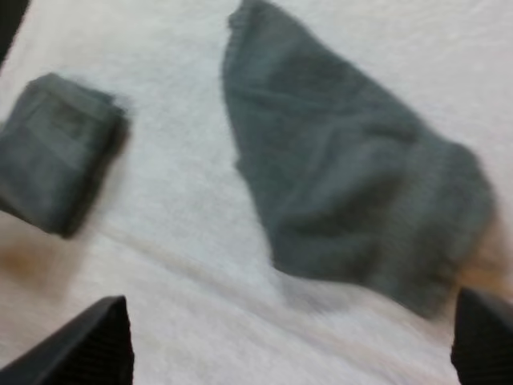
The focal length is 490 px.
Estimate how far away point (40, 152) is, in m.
0.504
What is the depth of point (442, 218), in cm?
38.7
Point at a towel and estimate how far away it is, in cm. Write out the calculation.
Pixel: (345, 184)
Endpoints: (276, 268), (400, 102)
Size in the image = √((400 − 276)² + (268 − 102)²) = 207 px
Physical size ≈ 17.5 cm
Depth = focal length × physical size / size in the image = 490 × 17.5 / 207 = 41.4 cm
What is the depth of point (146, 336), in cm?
46.7
